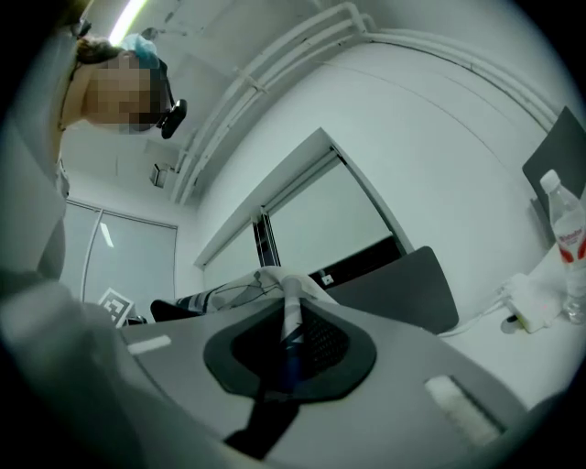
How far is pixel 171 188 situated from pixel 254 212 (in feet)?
6.040

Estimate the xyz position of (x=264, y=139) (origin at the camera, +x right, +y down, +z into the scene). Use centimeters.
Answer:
(-26.5, -78.7, 102.5)

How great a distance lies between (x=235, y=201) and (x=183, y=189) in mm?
1417

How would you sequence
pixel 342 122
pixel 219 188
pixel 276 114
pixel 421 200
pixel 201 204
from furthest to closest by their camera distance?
pixel 201 204, pixel 219 188, pixel 276 114, pixel 342 122, pixel 421 200

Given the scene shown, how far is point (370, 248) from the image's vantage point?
60.3 centimetres

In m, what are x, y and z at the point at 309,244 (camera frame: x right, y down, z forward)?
(0.084, 0.066, 0.802)

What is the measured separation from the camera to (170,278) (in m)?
1.341

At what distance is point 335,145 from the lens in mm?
685

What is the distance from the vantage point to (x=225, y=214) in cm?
116.0

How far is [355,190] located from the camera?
0.688 metres

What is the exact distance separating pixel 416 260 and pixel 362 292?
168mm

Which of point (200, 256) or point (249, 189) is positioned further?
point (200, 256)

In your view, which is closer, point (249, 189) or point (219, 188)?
point (249, 189)

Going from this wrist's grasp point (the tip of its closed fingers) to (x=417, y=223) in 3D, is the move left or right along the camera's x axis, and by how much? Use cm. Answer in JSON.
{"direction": "right", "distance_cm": 38.4}

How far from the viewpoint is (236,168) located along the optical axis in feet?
4.064

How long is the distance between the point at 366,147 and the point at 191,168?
206.3 cm

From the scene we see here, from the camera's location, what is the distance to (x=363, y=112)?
1.697ft

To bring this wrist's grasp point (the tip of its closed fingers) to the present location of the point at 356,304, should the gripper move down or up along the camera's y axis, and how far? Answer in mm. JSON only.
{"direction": "down", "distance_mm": 155}

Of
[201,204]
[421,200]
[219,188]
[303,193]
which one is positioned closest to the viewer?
[421,200]

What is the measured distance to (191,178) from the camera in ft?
5.096

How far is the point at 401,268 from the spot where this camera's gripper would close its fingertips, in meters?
0.342

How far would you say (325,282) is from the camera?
2.359 feet

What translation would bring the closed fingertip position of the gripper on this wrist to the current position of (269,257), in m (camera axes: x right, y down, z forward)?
(-0.180, 0.128, 0.870)

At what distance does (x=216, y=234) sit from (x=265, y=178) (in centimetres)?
77.3

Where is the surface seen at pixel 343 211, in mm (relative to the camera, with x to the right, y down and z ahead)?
(257, -115, 709)

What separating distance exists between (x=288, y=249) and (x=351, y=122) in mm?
807

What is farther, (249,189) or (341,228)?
(249,189)
